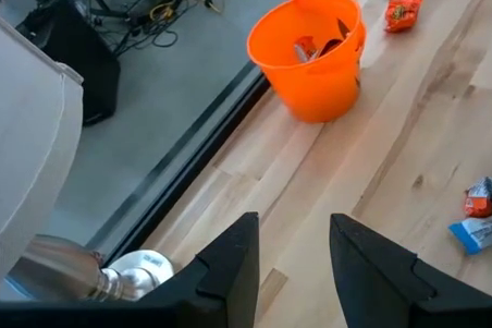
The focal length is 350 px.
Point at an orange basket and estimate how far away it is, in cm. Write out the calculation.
Location: (315, 21)
Endpoints: (283, 3), (356, 99)
Apparent span = √((356 − 283)² + (99 − 3)²) = 121 px
Physical span ≈ 16.6 cm
Distance = focal length × physical span / apparent span = 350 × 16.6 / 121 = 48.0 cm
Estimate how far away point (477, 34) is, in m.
0.48
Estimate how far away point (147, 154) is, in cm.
199.2
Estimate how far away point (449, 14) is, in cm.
51.8
